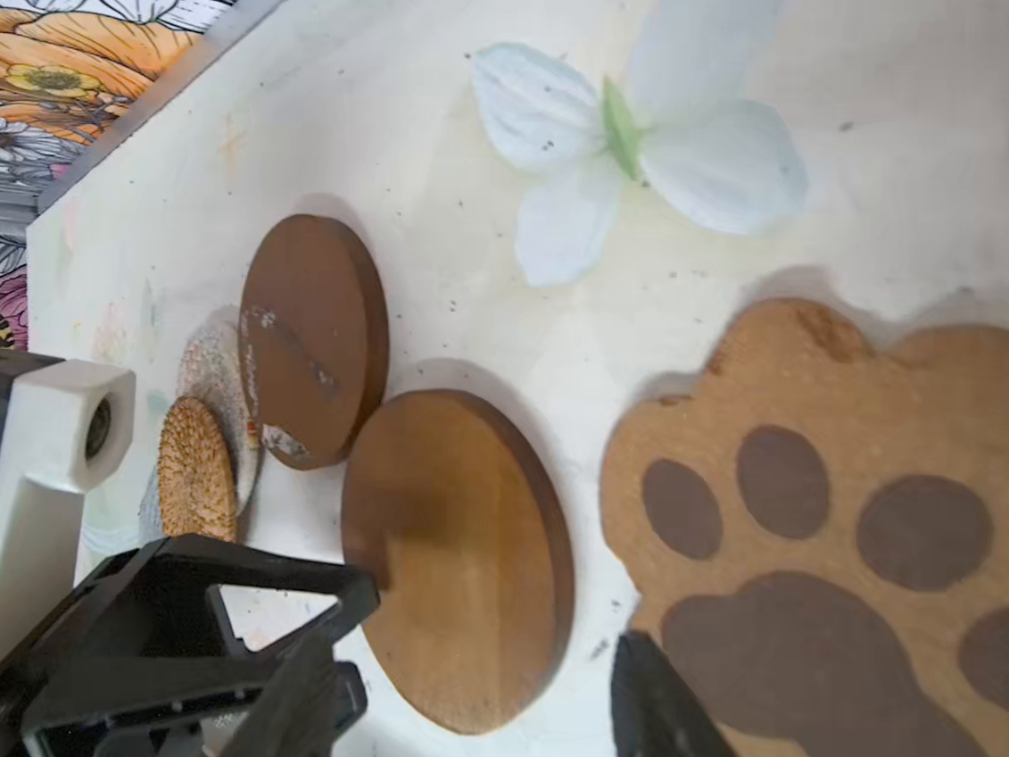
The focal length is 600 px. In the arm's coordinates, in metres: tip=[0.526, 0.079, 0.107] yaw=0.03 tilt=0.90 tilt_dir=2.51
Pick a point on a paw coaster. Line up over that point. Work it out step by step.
Paw coaster: pixel (933, 544)
Where the gripper would land: (692, 541)
Error right in the picture ≈ 0.049 m
Error up in the picture ≈ 0.010 m
Picture right, in the arm's axes = (cos(yaw), sin(yaw)) = (cos(0.03), sin(0.03)) = (1.000, 0.030)
Picture up, in the arm's axes = (-sin(yaw), cos(yaw)) = (-0.030, 1.000)
Move = error right * picture right + error up * picture up = 0.049 * (1.000, 0.030) + 0.010 * (-0.030, 1.000) = (0.049, 0.011) m
Target = tip + move = (0.526, 0.079) + (0.049, 0.011) = (0.575, 0.090) m
Distance to move = sqrt(0.049^2 + 0.011^2) = 0.050 m
Lined up before the move (within 0.02 m)? 0.050 >= 0.02, so no
